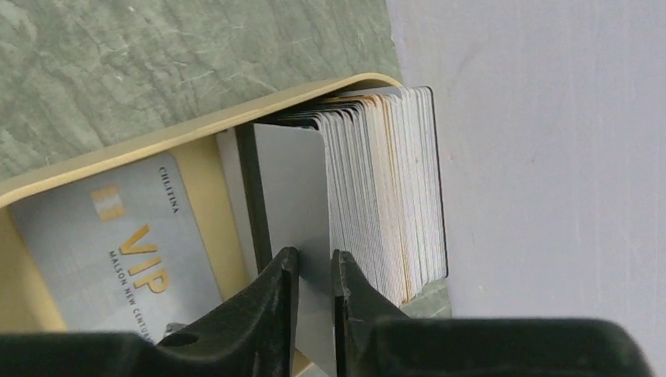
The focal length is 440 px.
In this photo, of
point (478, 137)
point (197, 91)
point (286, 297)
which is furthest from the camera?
point (478, 137)

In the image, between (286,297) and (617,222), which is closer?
(286,297)

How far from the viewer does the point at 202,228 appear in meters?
0.17

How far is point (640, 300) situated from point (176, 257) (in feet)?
0.74

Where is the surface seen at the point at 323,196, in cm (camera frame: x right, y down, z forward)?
(-0.3, 0.2, 13.8)

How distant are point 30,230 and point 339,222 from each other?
0.319ft

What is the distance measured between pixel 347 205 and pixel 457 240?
0.16 metres

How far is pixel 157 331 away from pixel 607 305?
0.747ft

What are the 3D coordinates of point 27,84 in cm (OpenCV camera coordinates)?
(-9.6, -3.3, 13.7)

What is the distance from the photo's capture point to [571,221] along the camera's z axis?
0.744 ft

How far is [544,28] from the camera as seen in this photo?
19.6cm

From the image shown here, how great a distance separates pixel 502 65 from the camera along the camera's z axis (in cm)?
21.6

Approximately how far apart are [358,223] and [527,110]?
12.1 centimetres

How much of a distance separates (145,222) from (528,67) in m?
0.18

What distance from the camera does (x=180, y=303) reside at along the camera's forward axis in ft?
0.56

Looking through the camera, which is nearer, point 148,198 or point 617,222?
point 148,198

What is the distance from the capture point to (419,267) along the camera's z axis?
0.582 feet

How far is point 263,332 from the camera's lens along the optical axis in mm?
78

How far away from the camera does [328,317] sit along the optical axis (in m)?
0.14

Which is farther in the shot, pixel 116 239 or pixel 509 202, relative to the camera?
pixel 509 202

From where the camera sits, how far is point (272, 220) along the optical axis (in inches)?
6.19

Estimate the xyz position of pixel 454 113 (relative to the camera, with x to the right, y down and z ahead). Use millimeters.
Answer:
(68, -42, 245)

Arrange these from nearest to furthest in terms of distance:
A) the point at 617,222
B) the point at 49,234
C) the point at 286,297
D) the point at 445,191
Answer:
the point at 286,297 < the point at 49,234 < the point at 617,222 < the point at 445,191
